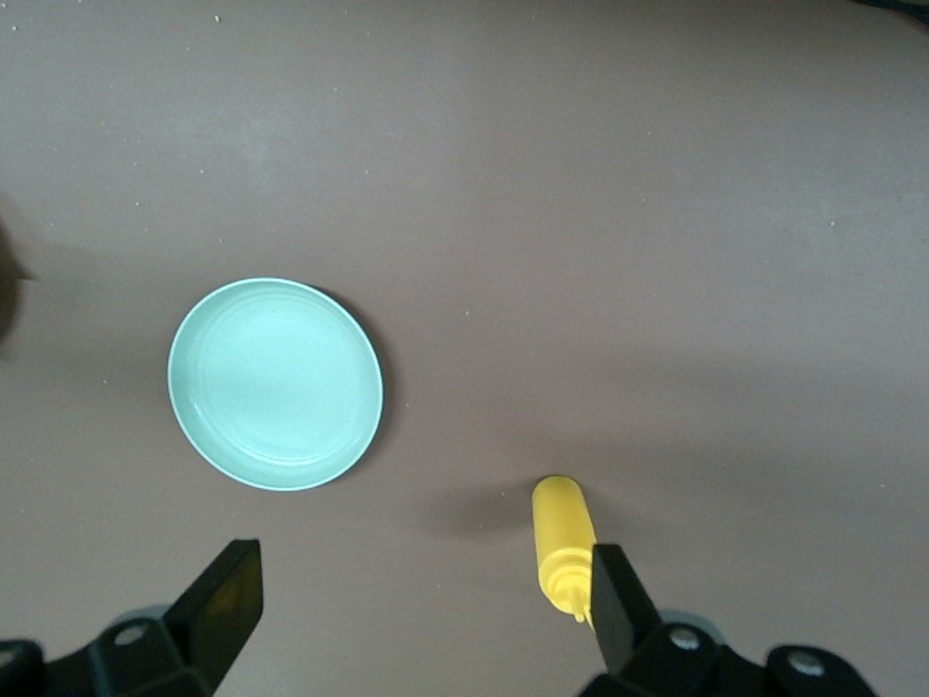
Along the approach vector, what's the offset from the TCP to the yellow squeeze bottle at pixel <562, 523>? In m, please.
In the pointing direction, the distance still to close between the jaws and the yellow squeeze bottle at pixel <562, 523> is 0.239 m.
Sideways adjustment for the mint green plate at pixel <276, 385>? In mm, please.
To be in line with the mint green plate at pixel <276, 385>, the fingertips should slide 164 mm left.
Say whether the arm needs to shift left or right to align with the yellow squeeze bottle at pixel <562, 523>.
With the gripper as reference, the yellow squeeze bottle at pixel <562, 523> sits to the right.
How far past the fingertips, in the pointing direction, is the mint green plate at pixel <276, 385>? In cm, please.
The forward distance from the fingertips along the tool axis to the mint green plate at pixel <276, 385> is 36.2 cm.
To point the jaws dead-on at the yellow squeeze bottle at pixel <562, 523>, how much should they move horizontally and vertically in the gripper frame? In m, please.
The in-plane displacement from the gripper axis to the yellow squeeze bottle at pixel <562, 523> amounts to 0.083 m right and 0.096 m down.
